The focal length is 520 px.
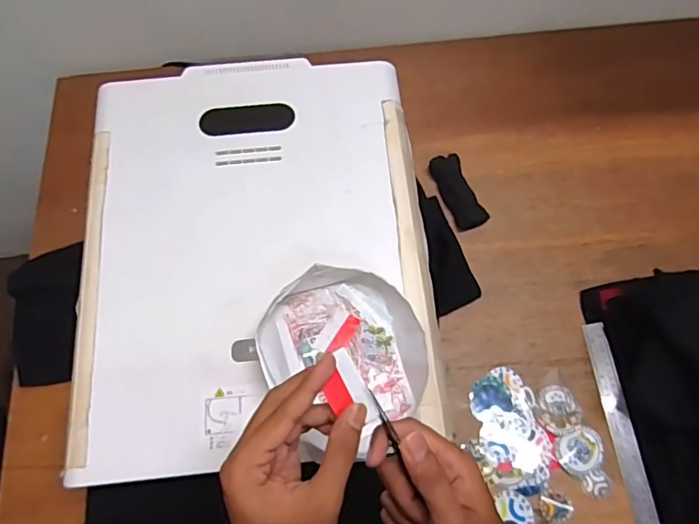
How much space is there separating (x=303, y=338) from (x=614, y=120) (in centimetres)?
66.8

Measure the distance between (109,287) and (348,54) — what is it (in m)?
0.622

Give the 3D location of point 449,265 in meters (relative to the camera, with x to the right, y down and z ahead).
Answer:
(0.148, 0.005, 0.774)

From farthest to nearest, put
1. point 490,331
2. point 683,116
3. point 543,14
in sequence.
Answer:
point 543,14 > point 683,116 > point 490,331

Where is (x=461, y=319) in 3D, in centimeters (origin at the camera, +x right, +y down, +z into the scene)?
(16.3, 8.3, 75.8)

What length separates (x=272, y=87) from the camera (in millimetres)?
698

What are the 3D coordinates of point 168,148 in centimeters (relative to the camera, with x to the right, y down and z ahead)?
(-23.1, -14.5, 66.8)

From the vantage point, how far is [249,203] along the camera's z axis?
2.106ft

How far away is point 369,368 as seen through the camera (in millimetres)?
565

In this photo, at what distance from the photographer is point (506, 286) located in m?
0.773

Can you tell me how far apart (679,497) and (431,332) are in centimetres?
36.7

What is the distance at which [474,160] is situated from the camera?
33.44 inches

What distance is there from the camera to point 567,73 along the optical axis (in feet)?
3.017

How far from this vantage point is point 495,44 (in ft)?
3.196

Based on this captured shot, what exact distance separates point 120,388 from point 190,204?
0.735 ft

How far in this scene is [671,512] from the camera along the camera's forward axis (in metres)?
0.638

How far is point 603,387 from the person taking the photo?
0.723m

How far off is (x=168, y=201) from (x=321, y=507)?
43.4 centimetres

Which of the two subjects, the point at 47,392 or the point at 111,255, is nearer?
the point at 111,255

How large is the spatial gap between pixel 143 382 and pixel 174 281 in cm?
11.5

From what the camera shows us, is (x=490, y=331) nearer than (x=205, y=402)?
No

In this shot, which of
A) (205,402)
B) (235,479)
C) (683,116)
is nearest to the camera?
(235,479)

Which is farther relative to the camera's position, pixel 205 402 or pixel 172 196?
pixel 172 196
